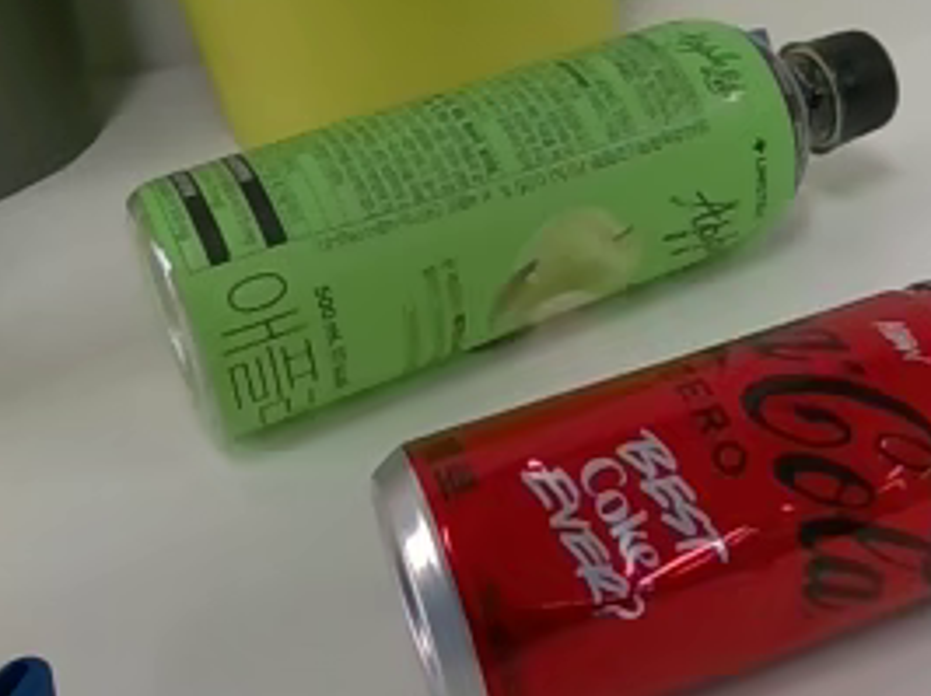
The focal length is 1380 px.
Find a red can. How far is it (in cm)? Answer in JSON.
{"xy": [649, 536], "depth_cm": 20.8}
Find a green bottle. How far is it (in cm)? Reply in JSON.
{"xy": [271, 288], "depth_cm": 30.2}
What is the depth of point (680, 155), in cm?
33.9
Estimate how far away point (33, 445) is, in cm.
34.7
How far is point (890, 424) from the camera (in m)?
0.218
